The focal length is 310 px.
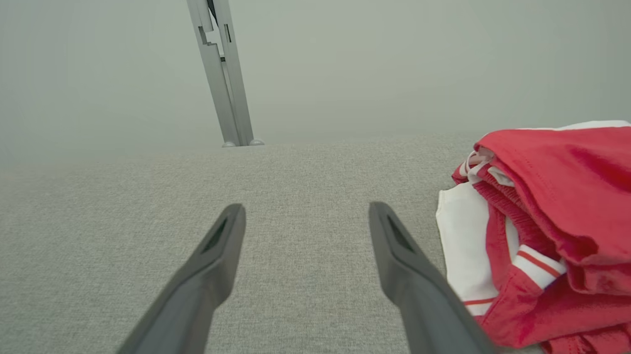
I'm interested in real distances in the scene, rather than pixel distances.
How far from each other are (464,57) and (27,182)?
81.2 centimetres

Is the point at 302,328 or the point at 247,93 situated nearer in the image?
the point at 302,328

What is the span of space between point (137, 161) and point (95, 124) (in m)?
0.45

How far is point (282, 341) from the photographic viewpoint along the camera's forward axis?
0.20 meters

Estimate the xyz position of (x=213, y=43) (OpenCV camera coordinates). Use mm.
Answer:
(-218, -286, 657)

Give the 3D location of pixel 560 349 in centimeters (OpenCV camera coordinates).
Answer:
(14.4, 10.1, 18.1)

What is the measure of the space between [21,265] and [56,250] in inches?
1.22

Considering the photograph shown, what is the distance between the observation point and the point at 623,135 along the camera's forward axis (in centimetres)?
25.0

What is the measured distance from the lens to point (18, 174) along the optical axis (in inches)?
16.78

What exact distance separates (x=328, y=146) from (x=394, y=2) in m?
0.37

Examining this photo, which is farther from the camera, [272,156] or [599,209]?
[272,156]

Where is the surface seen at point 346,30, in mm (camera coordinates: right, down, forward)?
(63, -300, 647)

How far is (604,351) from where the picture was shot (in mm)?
178

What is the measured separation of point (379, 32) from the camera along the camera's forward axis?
2.139 ft

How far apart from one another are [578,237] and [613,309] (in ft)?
0.19

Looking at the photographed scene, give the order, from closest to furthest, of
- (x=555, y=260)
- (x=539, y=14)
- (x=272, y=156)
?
1. (x=555, y=260)
2. (x=272, y=156)
3. (x=539, y=14)

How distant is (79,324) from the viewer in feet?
0.69

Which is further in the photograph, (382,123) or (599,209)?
(382,123)

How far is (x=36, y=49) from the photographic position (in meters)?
0.65

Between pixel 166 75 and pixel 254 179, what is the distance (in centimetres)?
48.1

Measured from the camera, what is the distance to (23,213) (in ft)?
1.07

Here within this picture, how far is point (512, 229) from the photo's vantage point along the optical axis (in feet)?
0.75

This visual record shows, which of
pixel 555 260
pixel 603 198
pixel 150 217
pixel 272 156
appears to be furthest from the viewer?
pixel 272 156
